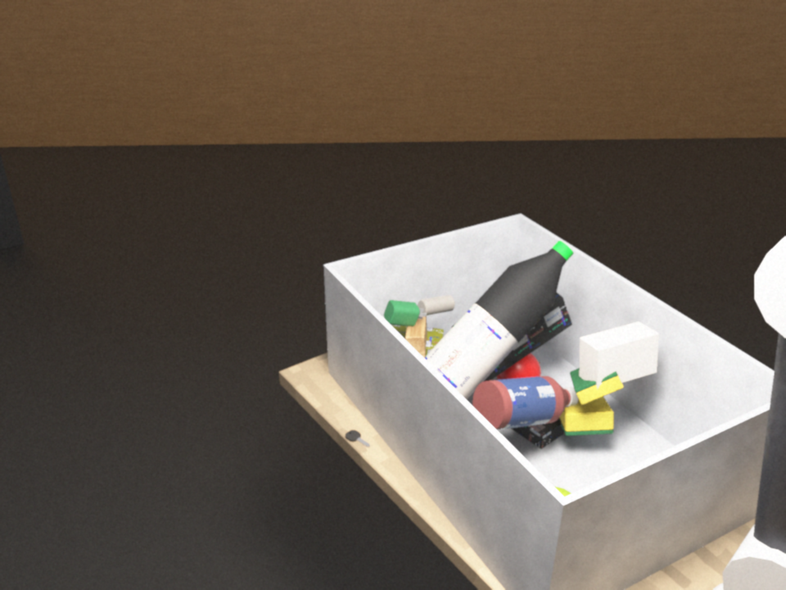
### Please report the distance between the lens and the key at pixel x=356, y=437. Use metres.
1.26

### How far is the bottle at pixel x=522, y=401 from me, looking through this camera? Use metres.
1.11

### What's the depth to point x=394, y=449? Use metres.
1.23

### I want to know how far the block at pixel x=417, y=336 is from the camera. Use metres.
1.25

